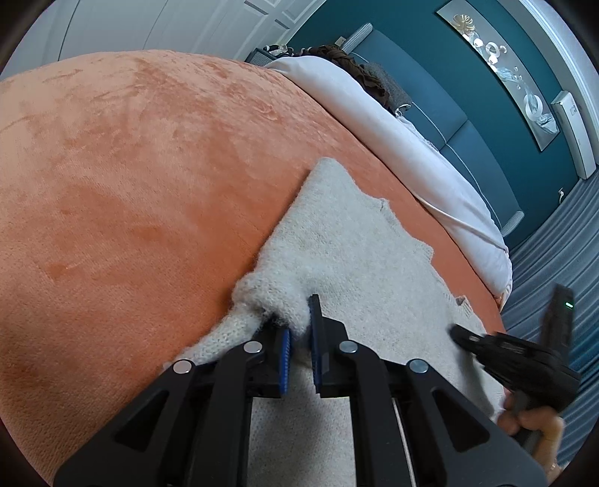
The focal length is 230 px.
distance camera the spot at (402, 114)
About 1.029 metres

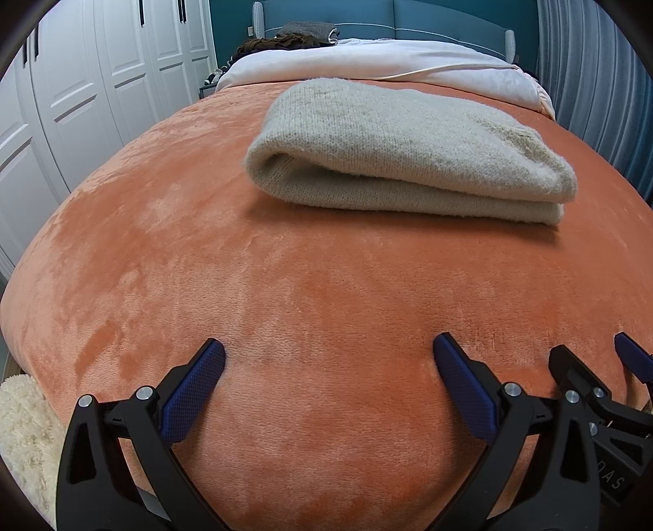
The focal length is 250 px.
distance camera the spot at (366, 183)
About 0.149 metres

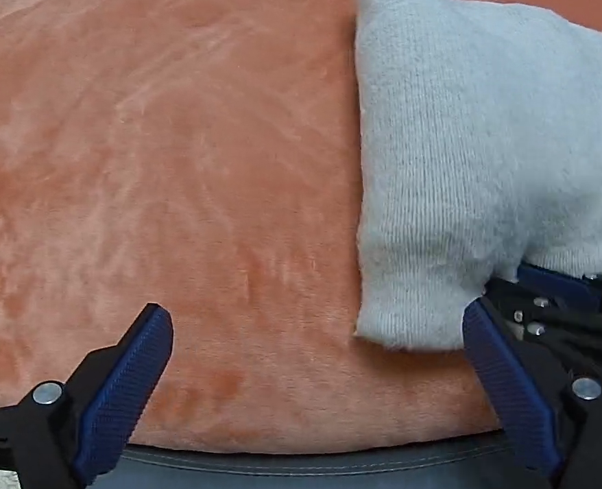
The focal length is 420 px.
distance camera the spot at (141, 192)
About 0.249 metres

